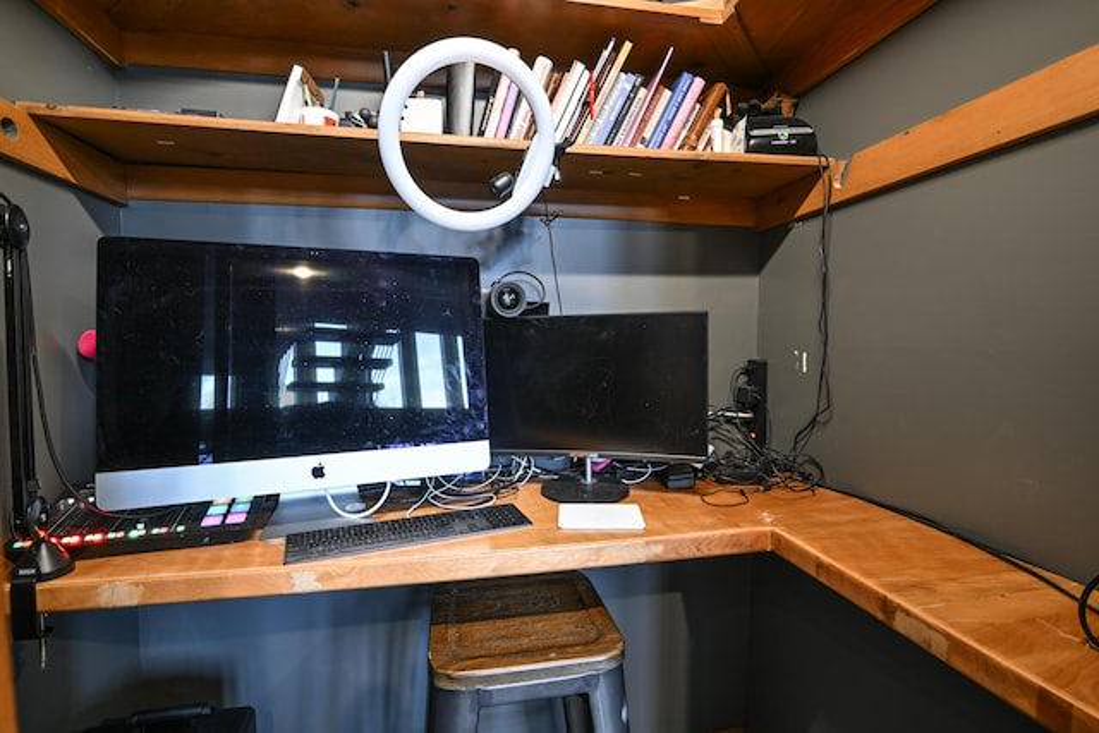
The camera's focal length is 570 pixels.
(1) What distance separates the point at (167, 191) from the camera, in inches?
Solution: Roughly 46.7 inches.
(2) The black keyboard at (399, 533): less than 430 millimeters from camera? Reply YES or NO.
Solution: NO
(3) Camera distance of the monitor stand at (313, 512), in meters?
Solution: Estimated at 1.012 meters.
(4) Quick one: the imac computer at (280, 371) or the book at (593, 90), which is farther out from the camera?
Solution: Farther: the book
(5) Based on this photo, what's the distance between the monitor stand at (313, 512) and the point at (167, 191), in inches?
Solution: That's roughly 29.3 inches.
